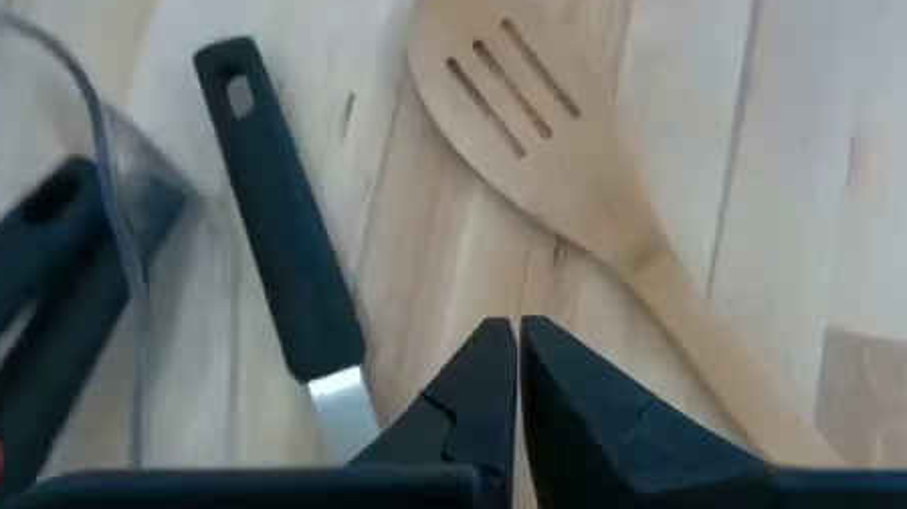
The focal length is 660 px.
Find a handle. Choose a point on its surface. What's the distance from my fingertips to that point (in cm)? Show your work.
Where the fingertips would meet: at (521, 346), depth ≈ 11.0 cm
Handle: at (310, 303), depth ≈ 21.3 cm
Ahead = object depth - fingertip depth = 21.3 - 11.0 = 10.3 cm
Right of the fingertips ≈ -5.9 cm
Down from the fingertips ≈ 0.4 cm
Straight-line distance = sqrt(ahead^2 + right^2 + down^2) = sqrt(10.3^2 + (-5.9)^2 + 0.4^2) = 11.9 cm
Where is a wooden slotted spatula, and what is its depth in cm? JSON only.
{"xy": [518, 95], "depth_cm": 23.5}
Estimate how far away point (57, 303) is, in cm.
19.4
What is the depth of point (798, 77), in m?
0.240
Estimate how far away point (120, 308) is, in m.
0.207
